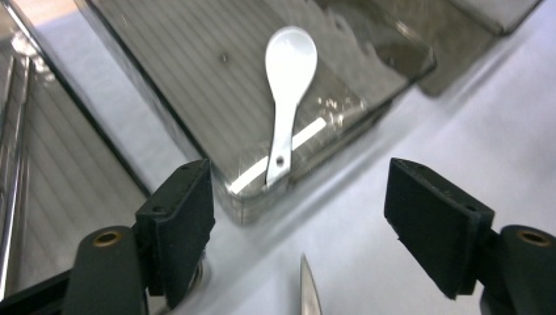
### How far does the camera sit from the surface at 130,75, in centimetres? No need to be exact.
It's 23 cm away.

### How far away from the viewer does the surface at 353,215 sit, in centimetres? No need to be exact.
21 cm or so.

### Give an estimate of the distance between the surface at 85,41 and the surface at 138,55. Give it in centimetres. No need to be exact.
Looks like 5 cm.

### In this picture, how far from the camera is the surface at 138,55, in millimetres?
About 239 mm.

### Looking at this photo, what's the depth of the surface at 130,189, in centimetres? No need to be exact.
19 cm.

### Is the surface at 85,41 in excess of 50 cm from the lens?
No

